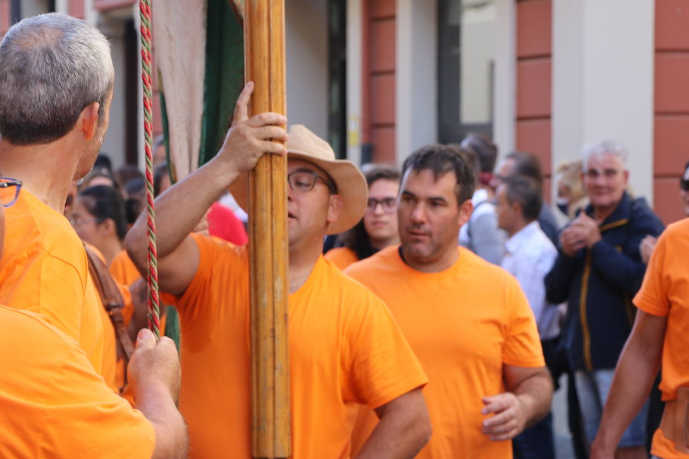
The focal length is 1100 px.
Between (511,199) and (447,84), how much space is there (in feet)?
10.4

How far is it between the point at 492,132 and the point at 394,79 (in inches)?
42.6

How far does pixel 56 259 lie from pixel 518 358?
2.12 meters

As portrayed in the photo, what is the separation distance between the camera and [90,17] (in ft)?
45.6

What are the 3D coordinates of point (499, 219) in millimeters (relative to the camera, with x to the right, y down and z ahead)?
(935, -61, 6656)

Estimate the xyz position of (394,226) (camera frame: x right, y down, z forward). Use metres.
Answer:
(0.23, -0.01, 5.16)

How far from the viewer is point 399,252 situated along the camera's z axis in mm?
4154

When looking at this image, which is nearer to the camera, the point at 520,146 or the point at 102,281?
the point at 102,281

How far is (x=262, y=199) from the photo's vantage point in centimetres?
269

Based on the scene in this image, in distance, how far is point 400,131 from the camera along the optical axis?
31.4 feet

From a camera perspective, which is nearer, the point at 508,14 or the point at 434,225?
the point at 434,225

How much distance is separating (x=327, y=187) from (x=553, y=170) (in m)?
4.98

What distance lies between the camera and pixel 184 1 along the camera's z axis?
129 inches

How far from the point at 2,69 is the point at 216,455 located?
4.13 feet

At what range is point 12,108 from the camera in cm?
228

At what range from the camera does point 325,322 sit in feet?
10.3

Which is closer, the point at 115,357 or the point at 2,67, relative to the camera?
the point at 2,67

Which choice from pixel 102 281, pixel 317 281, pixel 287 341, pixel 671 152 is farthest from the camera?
pixel 671 152

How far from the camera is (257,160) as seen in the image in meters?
2.69

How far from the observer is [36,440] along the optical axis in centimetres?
187

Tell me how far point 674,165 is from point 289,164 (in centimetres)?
529

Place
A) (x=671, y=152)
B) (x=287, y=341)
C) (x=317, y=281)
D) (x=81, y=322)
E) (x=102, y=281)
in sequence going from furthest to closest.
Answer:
(x=671, y=152)
(x=102, y=281)
(x=317, y=281)
(x=287, y=341)
(x=81, y=322)

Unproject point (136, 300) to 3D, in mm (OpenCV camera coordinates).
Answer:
(-844, 290, 4498)
